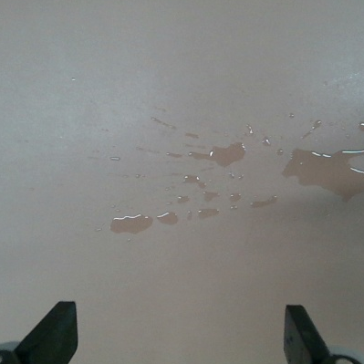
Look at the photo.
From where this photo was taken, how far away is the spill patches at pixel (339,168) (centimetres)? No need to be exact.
58
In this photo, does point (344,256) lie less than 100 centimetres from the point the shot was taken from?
Yes
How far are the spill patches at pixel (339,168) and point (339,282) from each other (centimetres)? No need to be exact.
21
